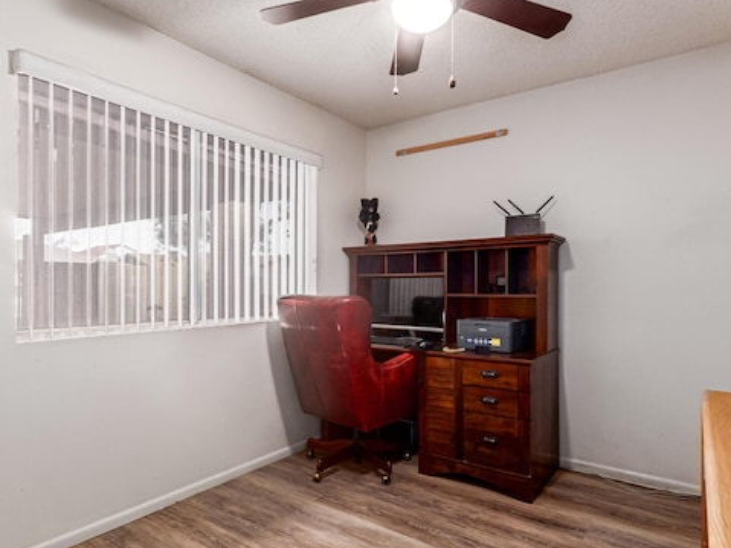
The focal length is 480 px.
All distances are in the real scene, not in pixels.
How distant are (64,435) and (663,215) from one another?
324 cm

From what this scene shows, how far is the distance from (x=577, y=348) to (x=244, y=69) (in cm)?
266

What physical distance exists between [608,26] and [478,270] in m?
1.48

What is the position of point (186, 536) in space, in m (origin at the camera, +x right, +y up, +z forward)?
(-0.82, -1.21, 2.13)

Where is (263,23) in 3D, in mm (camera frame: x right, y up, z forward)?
(-508, 1239, 2410)

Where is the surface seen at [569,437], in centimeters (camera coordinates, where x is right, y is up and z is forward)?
(129, -103, 296)

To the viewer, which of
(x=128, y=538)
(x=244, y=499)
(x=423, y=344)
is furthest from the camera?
(x=423, y=344)

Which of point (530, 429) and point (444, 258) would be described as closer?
point (530, 429)

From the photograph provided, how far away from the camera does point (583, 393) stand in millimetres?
2930

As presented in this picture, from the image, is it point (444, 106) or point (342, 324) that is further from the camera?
point (444, 106)

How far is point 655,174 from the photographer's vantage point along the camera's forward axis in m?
2.74

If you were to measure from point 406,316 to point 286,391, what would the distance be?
100 cm

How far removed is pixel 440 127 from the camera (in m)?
3.57

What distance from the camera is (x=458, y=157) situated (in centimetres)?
348

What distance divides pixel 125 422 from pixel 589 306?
8.78 feet

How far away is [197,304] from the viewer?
104 inches

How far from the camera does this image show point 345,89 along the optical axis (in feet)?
10.4

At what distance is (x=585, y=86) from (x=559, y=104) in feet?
0.56

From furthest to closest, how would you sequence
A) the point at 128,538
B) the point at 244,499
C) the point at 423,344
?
1. the point at 423,344
2. the point at 244,499
3. the point at 128,538

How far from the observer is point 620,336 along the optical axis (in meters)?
2.82

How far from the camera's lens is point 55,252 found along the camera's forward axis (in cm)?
206

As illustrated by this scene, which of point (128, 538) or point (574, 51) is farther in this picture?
point (574, 51)

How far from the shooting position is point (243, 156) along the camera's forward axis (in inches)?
116
